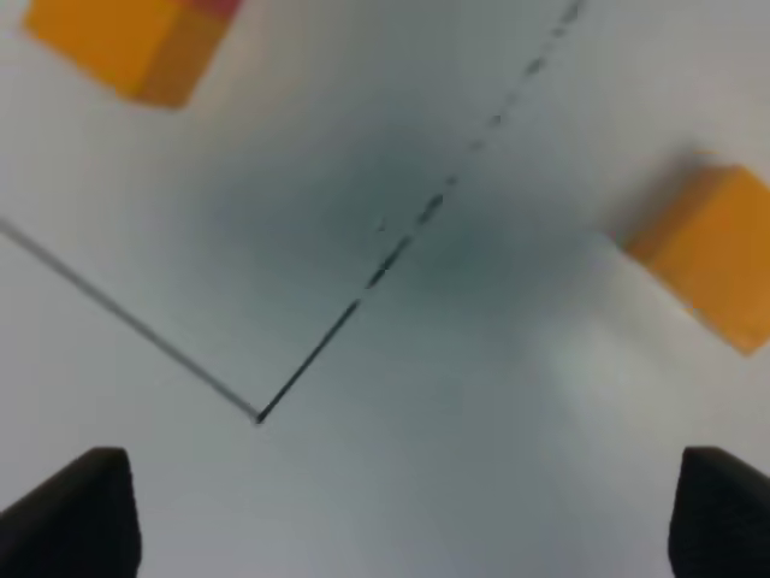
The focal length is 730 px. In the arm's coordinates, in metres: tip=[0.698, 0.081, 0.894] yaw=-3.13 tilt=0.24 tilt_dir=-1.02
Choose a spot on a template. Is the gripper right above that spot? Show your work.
Template: pixel (126, 36)
Going straight down, the gripper lands at: (449, 301)
Offset right in the picture: about -0.101 m
Offset up in the picture: about 0.089 m
Picture right, in the arm's axes = (cos(yaw), sin(yaw)) = (cos(-3.13), sin(-3.13)) = (-1.000, -0.012)
Picture up, in the arm's axes = (-sin(yaw), cos(yaw)) = (0.012, -1.000)
Move = offset right * picture right + offset up * picture up = -0.101 * (-1.000, -0.012) + 0.089 * (0.012, -1.000) = (0.102, -0.088) m
New position = tip + move = (0.698, 0.081) + (0.102, -0.088) = (0.800, -0.007) m
Distance to move = sqrt(0.102^2 + (-0.088)^2) = 0.135 m
Lined up (within 0.02 m)? 0.135 >= 0.02, so no
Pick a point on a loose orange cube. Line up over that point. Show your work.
Loose orange cube: pixel (710, 253)
Going straight down, the gripper lands at: (449, 301)
Offset right in the picture: about 0.080 m
Offset up in the picture: about 0.021 m
Picture right, in the arm's axes = (cos(yaw), sin(yaw)) = (cos(-3.13), sin(-3.13)) = (-1.000, -0.012)
Picture up, in the arm's axes = (-sin(yaw), cos(yaw)) = (0.012, -1.000)
Move = offset right * picture right + offset up * picture up = 0.080 * (-1.000, -0.012) + 0.021 * (0.012, -1.000) = (-0.080, -0.022) m
New position = tip + move = (0.698, 0.081) + (-0.080, -0.022) = (0.618, 0.059) m
Distance to move = sqrt((-0.080)^2 + (-0.022)^2) = 0.083 m
Lined up to begin with (within 0.02 m)? 0.083 >= 0.02, so no
